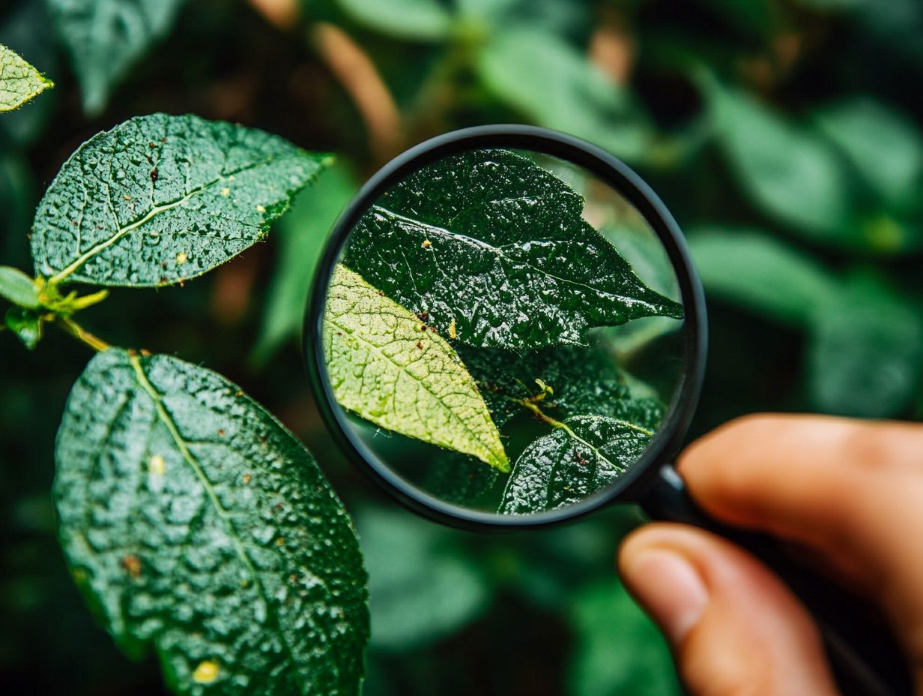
The magnifying glass lens measures 53 millimetres across.
The real width of the black lens rim is roughly 60 millimetres.
Taking depth into account, the black lens rim seen at [651, 215] and the magnifying glass lens seen at [504, 332] are 31 millimetres apart.
From where the picture was taken, the magnifying glass lens is about 133 millimetres away.
